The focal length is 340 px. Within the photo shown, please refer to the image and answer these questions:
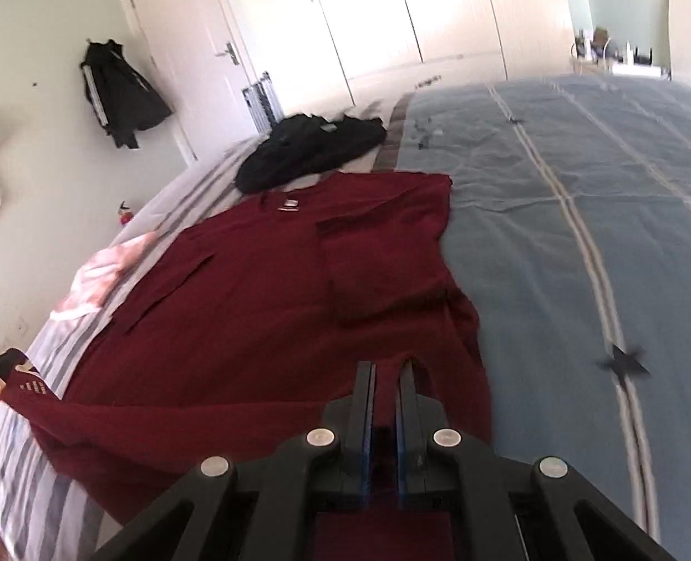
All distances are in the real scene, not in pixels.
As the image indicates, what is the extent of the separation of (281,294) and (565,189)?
0.361 metres

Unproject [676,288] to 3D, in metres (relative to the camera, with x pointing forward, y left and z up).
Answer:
(0.195, -0.288, -0.006)

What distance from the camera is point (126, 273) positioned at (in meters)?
0.621

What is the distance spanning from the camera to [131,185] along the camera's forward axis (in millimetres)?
2098

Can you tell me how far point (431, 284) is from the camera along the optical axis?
0.284m

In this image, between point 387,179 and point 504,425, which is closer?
point 504,425

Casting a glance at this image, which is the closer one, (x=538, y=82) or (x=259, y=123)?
(x=538, y=82)

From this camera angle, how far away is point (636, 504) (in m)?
0.112

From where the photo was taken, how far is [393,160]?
564mm

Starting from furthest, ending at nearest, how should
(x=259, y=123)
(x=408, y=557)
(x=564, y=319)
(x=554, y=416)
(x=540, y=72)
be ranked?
(x=259, y=123) → (x=540, y=72) → (x=564, y=319) → (x=554, y=416) → (x=408, y=557)

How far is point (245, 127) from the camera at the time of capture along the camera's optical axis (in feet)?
7.605

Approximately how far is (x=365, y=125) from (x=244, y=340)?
0.510 metres

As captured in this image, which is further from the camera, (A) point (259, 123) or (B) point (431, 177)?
(A) point (259, 123)

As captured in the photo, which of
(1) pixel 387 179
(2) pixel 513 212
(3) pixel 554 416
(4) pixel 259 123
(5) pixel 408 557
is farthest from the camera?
(4) pixel 259 123

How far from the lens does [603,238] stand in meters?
0.269

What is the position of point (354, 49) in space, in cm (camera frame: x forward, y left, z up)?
(140.6, -1.1, 113.3)

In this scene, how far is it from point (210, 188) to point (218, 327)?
2.024ft

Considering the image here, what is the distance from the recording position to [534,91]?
2.296 ft

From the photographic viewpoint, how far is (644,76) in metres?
0.685

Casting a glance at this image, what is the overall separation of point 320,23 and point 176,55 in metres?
1.447

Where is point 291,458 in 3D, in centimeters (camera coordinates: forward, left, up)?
(6.9, 1.3, -3.9)

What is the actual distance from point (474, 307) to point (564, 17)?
1709 mm

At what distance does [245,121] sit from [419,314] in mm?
2483
